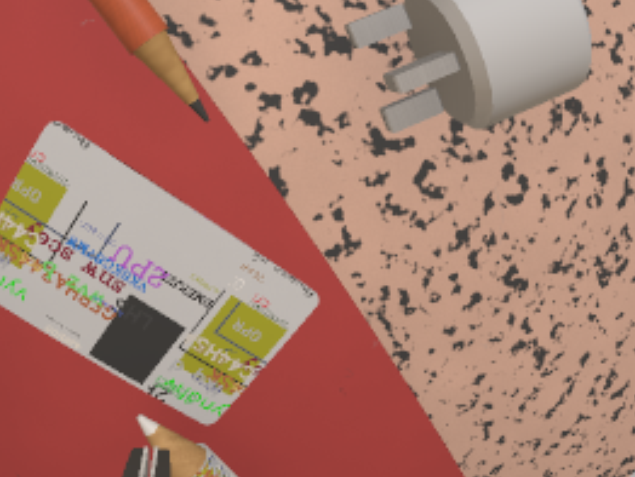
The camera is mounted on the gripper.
depth of the card located at (134, 277) 140 millimetres
Along the viewing direction, how far away is the plug located at (485, 39)? 104 millimetres
Looking at this photo, is the surface at (388, 136) or the surface at (35, 30) farther from where the picture was taken? the surface at (388, 136)
Which is farther from the spot the photo was taken from, the surface at (199, 129) or the surface at (100, 470)? the surface at (100, 470)
The card located at (134, 277) is how far from the plug located at (485, 39)? 103 millimetres
Which of the surface at (30, 73) and the surface at (357, 352) is at the front, depth-wise? the surface at (30, 73)
Estimate depth: the surface at (420, 185). 150 millimetres
need distance the surface at (388, 136) to the surface at (199, 129) 49 millimetres
